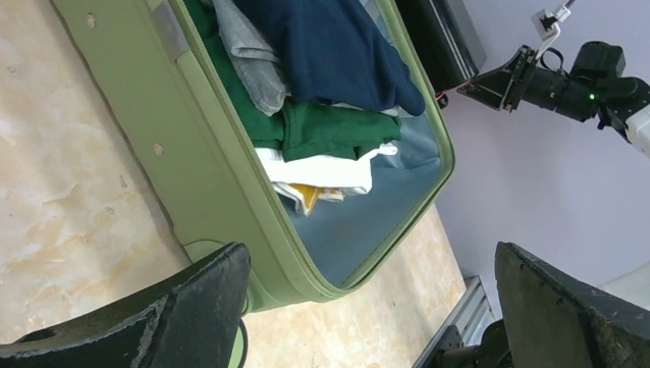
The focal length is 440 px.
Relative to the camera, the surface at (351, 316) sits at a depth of 51.2 cm.
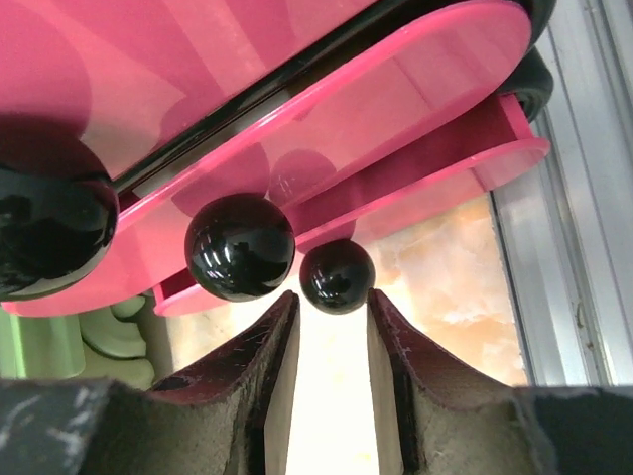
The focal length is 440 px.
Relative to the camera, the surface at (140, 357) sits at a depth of 24.6 cm.
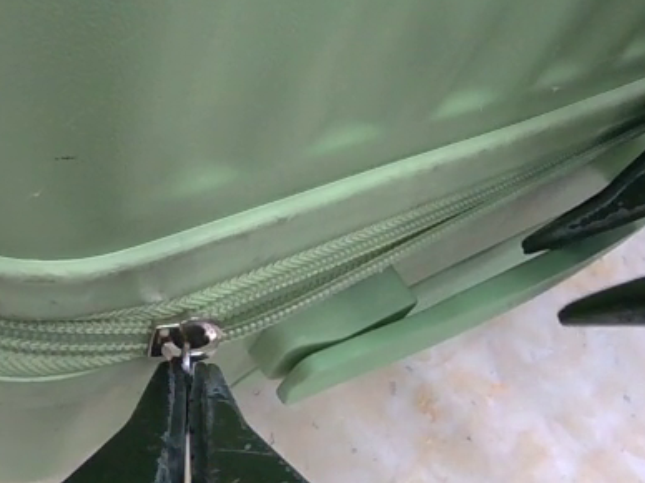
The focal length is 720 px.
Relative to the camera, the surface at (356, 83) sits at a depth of 11.9 cm.
